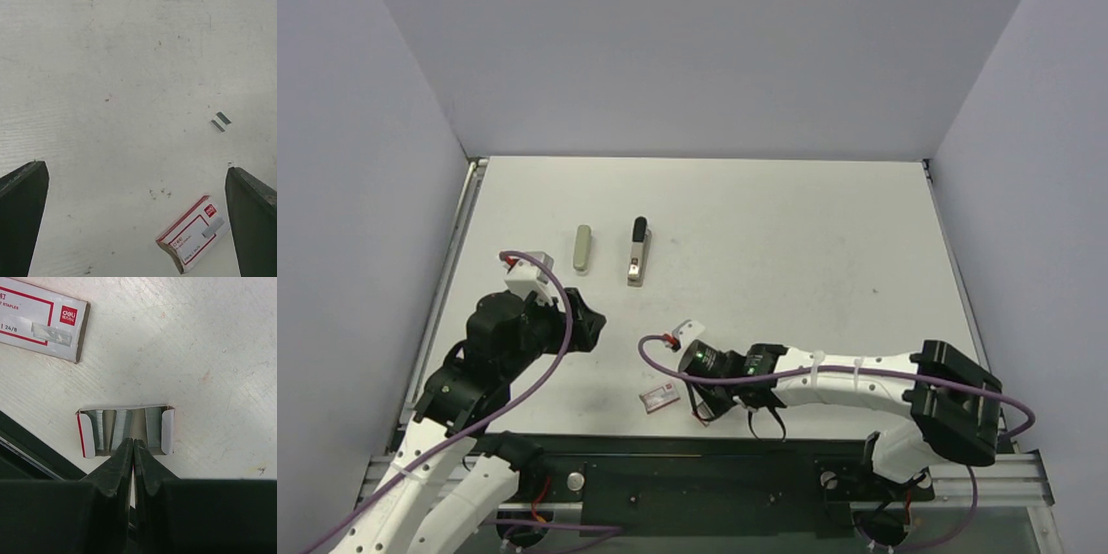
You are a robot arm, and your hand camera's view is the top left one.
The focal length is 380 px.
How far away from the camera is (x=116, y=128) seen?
36.3 cm

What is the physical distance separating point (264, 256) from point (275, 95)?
36.1 centimetres

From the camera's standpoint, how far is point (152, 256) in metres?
0.353

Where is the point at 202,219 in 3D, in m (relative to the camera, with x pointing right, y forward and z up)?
(0.061, 0.362, -0.076)

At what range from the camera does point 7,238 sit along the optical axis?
0.368ft

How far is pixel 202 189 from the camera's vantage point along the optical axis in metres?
0.380

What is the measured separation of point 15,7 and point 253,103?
0.262m

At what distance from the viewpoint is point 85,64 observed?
363 millimetres

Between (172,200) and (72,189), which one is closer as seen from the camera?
(72,189)

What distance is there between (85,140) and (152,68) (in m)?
0.102

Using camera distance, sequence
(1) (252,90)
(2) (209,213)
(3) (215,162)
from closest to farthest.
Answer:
(2) (209,213)
(3) (215,162)
(1) (252,90)

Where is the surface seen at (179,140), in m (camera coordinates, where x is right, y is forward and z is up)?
(0.041, 0.381, -0.002)

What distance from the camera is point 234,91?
41.1 centimetres

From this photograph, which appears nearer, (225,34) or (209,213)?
(209,213)

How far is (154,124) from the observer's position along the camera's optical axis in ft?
1.231

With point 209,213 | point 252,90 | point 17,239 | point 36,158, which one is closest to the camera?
point 17,239

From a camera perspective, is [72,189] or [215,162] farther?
[215,162]

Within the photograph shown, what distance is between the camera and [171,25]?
40.0 centimetres

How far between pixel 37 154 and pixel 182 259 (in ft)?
0.528

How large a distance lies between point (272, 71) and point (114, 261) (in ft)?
0.886

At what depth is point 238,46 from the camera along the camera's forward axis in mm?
422

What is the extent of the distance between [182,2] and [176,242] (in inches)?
9.81

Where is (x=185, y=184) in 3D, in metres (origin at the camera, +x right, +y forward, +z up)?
(0.046, 0.375, -0.045)
